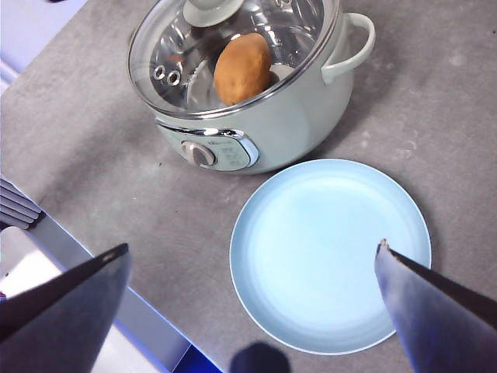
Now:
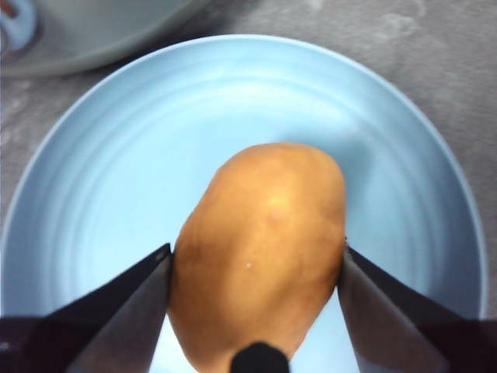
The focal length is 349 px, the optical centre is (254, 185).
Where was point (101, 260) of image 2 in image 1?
[264, 248]
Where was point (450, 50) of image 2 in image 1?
[429, 164]
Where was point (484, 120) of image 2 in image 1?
[445, 195]
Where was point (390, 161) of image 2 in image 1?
[395, 211]
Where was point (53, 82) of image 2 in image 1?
[249, 177]
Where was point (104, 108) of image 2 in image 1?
[271, 186]
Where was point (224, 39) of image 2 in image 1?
[321, 160]
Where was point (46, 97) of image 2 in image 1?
[245, 183]
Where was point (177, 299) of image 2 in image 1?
moved
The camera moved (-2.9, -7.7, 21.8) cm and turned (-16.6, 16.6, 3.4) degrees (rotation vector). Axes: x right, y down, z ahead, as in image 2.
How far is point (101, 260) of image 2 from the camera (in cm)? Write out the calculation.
Same point in image 1: (264, 248)
Lens distortion: small
Corrected for the turn = (264, 248) rotated by (16.6, -16.6, -3.4) degrees = (161, 148)
Shift in y = 148 - 260 = -112 px
Pixels from centre = 148 - 185 = -37 px
Depth = (focal length * move down - pixels from centre * move ahead) / shift = (349 * (-7.7) - (-37) * 21.8) / (-112) = (-2687.3 - (-806.6)) / (-112) = -1880.7 / (-112) = 16.8 cm
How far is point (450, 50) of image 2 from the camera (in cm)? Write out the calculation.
Same point in image 1: (429, 164)
Lens distortion: small
Corrected for the turn = (429, 164) rotated by (16.6, -16.6, -3.4) degrees = (318, 57)
Shift in x = 318 - 450 = -132 px
Pixels from centre = 318 - 254 = 64 px
Depth = (focal length * move right - pixels from centre * move ahead) / shift = (349 * (-2.9) - 64 * 21.8) / (-132) = (-1012.1 - 1395.2) / (-132) = -2407.3 / (-132) = 18.2 cm
